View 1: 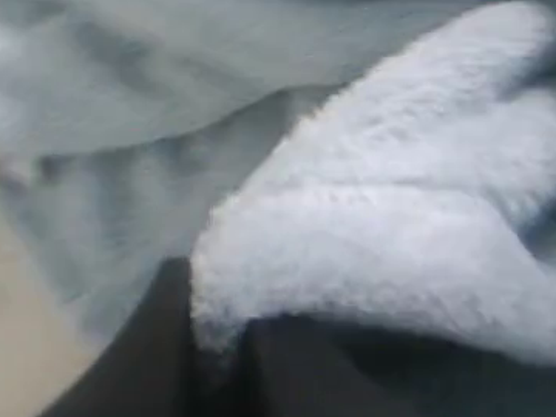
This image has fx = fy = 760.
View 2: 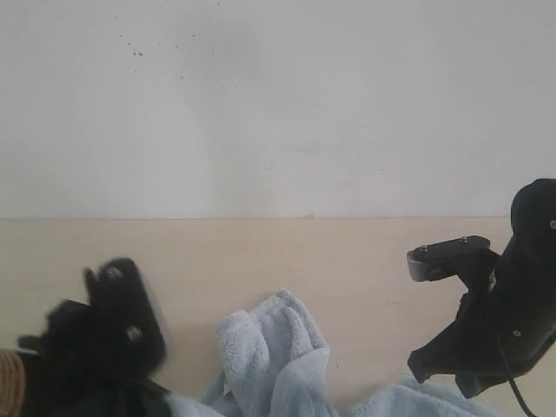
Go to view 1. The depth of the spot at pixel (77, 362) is 271 mm.
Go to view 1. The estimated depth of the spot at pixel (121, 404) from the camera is 75 mm.
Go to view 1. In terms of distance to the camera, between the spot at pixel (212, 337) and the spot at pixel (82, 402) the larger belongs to the spot at pixel (212, 337).
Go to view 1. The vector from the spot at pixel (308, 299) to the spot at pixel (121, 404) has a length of 40 mm.
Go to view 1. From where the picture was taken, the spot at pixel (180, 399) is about 79 mm away.
